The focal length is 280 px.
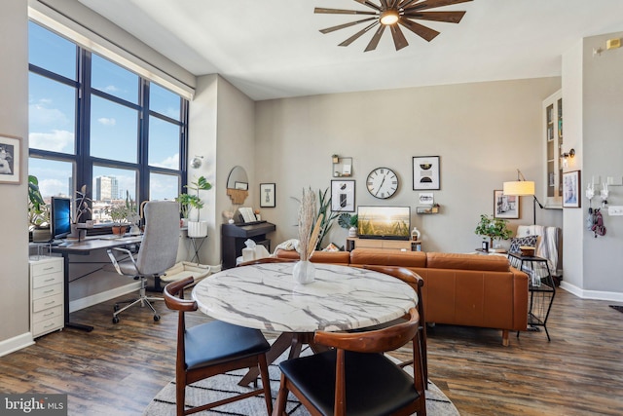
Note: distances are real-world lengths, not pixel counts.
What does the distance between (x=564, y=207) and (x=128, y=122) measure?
6.12 m

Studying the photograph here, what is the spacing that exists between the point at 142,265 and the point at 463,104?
545 centimetres

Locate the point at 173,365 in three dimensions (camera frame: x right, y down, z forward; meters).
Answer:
(-1.00, 1.14, 2.06)

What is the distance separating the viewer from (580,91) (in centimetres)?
368

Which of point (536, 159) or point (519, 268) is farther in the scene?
point (536, 159)

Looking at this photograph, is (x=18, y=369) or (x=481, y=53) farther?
(x=481, y=53)

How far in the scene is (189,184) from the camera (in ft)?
15.8

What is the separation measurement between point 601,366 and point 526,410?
98 centimetres

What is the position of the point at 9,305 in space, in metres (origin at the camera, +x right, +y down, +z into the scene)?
(-2.36, 0.76, 2.22)

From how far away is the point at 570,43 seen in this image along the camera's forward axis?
373 centimetres

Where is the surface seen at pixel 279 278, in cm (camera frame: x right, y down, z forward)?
(-19, 41, 168)

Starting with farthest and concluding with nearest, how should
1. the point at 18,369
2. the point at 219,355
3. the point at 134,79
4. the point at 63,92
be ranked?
the point at 134,79, the point at 63,92, the point at 18,369, the point at 219,355

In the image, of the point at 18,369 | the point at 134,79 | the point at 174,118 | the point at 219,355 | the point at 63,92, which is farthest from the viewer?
the point at 174,118

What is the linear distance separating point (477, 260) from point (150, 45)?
4.65 metres

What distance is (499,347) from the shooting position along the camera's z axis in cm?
233

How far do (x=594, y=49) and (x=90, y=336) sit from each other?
643 centimetres

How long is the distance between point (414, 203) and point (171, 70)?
14.9ft

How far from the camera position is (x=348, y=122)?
18.2 ft

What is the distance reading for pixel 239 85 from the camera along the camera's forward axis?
17.1 feet

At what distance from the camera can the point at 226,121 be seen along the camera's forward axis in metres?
4.95

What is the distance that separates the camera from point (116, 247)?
3014 mm

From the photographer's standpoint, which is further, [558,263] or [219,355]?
[558,263]

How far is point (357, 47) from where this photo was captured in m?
3.87
